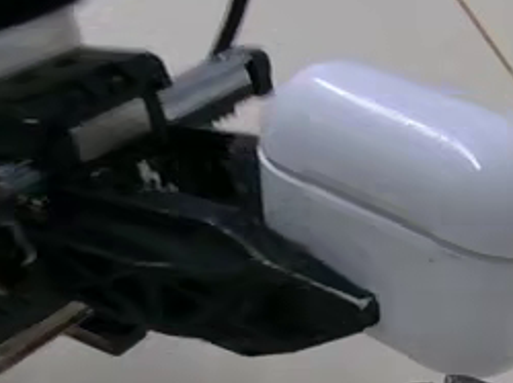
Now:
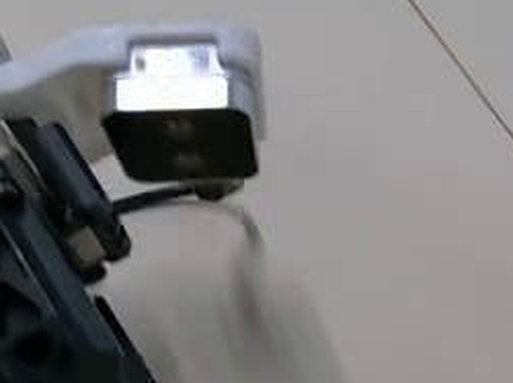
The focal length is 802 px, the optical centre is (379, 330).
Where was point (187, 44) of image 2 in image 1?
moved
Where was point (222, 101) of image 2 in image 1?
moved
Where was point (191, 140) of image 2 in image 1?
moved
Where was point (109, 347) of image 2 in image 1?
moved
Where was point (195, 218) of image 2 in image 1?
hidden
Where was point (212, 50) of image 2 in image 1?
moved
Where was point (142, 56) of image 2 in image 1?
moved
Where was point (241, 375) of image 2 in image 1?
out of view
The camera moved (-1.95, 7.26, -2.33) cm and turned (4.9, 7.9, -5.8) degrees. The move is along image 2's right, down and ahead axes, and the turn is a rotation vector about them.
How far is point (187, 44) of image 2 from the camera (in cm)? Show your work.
In image 1: it moved, so can't triangulate
Depth ≈ 21.0 cm
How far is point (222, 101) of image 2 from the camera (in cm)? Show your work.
In image 1: it moved, so can't triangulate
Depth ≈ 20.3 cm
